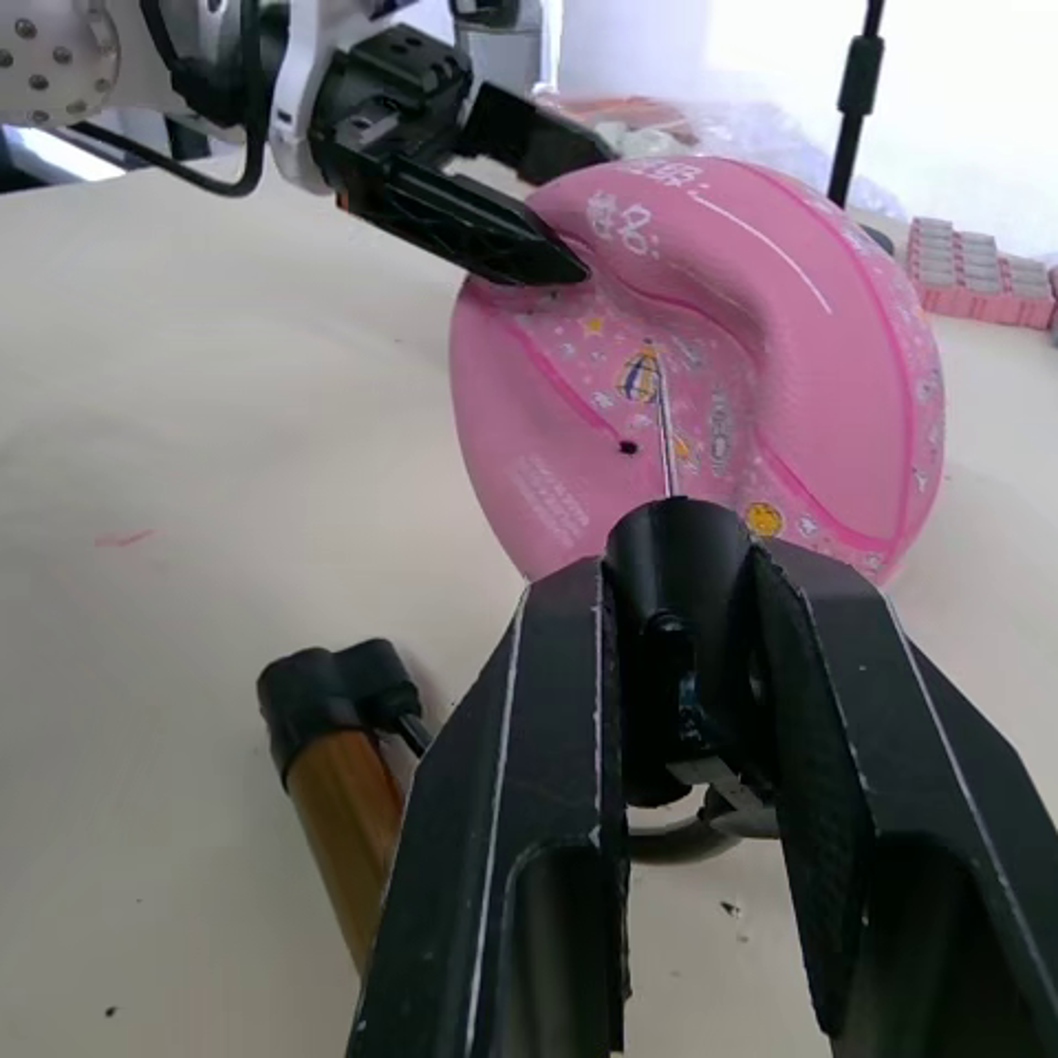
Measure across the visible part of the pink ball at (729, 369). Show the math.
True size ≈ 16.1 cm
Edges: (452, 369), (940, 369)
Apparent size = 940 − 452 = 488 px
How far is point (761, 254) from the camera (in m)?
0.242
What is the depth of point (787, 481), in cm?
23.0
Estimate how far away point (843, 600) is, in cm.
7.7
